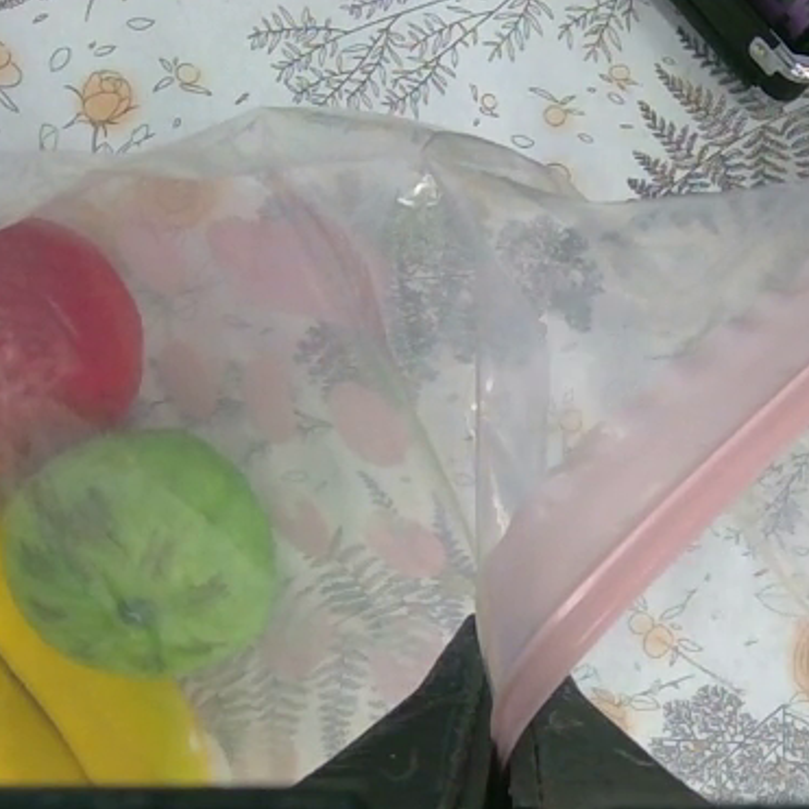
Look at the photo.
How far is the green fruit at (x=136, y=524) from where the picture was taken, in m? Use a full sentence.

In this image, the depth of the green fruit at (x=136, y=524) is roughly 0.246 metres.

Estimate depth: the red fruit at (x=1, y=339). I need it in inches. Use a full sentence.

The distance between the lens and the red fruit at (x=1, y=339) is 10.3 inches.

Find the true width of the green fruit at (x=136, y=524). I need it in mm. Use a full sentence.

The physical width of the green fruit at (x=136, y=524) comes out to 70 millimetres.

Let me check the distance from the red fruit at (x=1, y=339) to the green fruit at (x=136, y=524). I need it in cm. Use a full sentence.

The Euclidean distance from the red fruit at (x=1, y=339) to the green fruit at (x=136, y=524) measures 7.0 centimetres.

